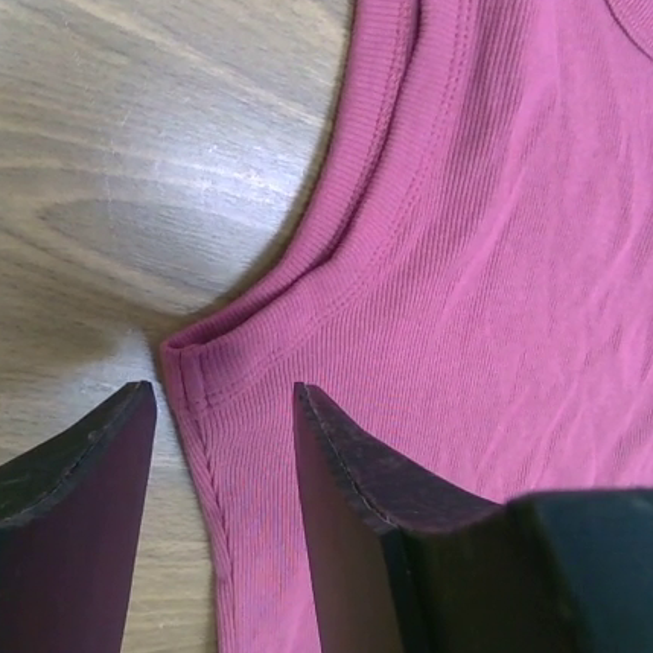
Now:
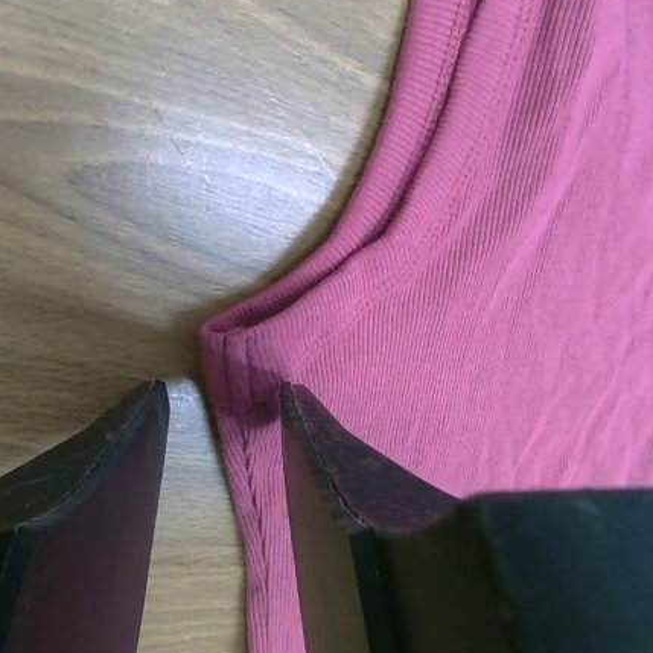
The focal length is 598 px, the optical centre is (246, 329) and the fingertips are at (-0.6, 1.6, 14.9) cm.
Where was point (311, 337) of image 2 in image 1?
[263, 351]
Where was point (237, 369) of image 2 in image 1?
[194, 382]
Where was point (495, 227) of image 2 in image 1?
[441, 249]
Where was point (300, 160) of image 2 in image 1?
[252, 193]
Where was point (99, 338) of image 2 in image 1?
[71, 353]
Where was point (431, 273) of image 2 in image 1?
[380, 292]
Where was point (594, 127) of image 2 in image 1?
[533, 156]
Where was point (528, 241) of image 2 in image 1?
[475, 261]
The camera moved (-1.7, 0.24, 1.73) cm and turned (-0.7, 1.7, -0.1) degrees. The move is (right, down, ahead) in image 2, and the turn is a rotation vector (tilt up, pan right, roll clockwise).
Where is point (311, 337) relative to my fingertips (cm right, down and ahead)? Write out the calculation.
In image 1: (263, 351)
Lens distortion: small
Corrected for the turn = (263, 351) rotated by (0.7, -1.7, 0.1) degrees = (245, 344)
Shift in x = 245 - 311 = -66 px
Pixels from centre = 245 - 246 = -1 px
Depth = (focal length · move right - pixels from centre · move ahead) / shift = (598 · (-1.7) - (-1) · 1.73) / (-66) = (-1016.6 - (-1.73)) / (-66) = -1014.87 / (-66) = 15.4 cm
Right of the camera = (x - centre x) · depth / focal length = (311 - 246) · 15.4 / 598 = 1.7 cm
Down from the camera = (y - centre y) · depth / focal length = (337 - 329) · 15.4 / 598 = 0.2 cm
Offset = (right, down, depth) - fingertips = (1.7, 0.2, 15.4) - (-0.6, 1.6, 14.9) = (2.3, -1.4, 0.5) cm
Is that point where the fingertips would close? maybe
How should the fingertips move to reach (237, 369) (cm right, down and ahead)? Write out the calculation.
In image 1: (194, 382)
Lens distortion: small
Corrected for the turn = (194, 382) rotated by (0.7, -1.7, 0.1) degrees = (176, 375)
Shift in x = 176 - 237 = -61 px
Pixels from centre = 176 - 246 = -70 px
Depth = (focal length · move right - pixels from centre · move ahead) / shift = (598 · (-1.7) - (-70) · 1.73) / (-61) = (-1016.6 - (-121.1)) / (-61) = -895.5 / (-61) = 14.7 cm
Right of the camera = (x - centre x) · depth / focal length = (237 - 246) · 14.7 / 598 = -0.2 cm
Down from the camera = (y - centre y) · depth / focal length = (369 - 329) · 14.7 / 598 = 1.0 cm
Offset = (right, down, depth) - fingertips = (-0.2, 1.0, 14.7) - (-0.6, 1.6, 14.9) = (0.4, -0.6, -0.2) cm
Is that point where the fingertips would close? yes
